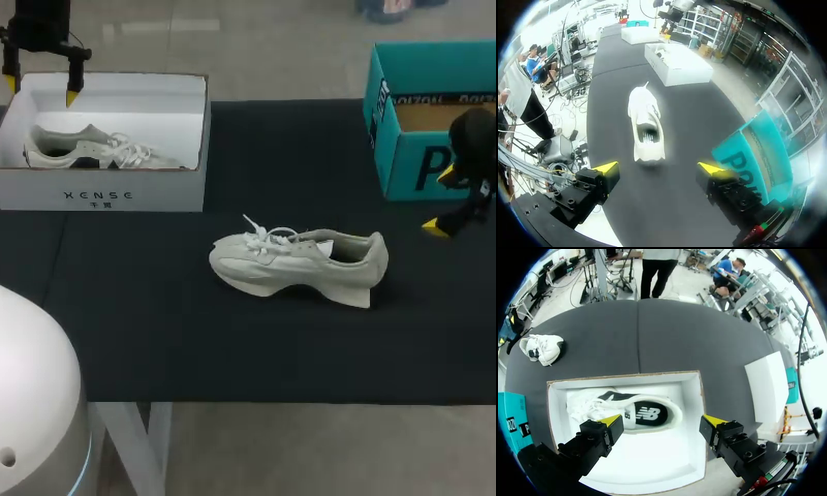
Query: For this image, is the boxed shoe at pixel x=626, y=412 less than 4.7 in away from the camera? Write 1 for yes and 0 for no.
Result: 0
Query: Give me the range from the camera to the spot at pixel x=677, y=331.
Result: ~14.6 in
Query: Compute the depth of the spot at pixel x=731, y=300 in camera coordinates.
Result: ~43.7 in
